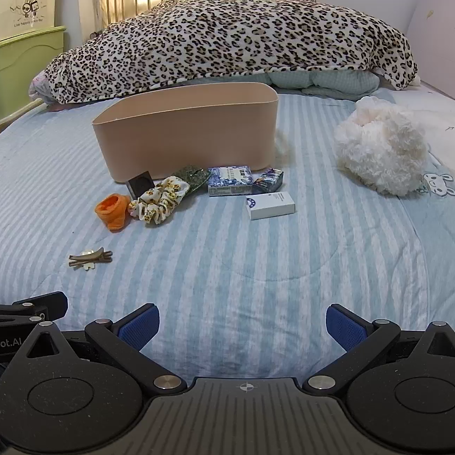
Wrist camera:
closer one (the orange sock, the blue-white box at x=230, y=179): orange sock
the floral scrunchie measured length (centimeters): 7.8
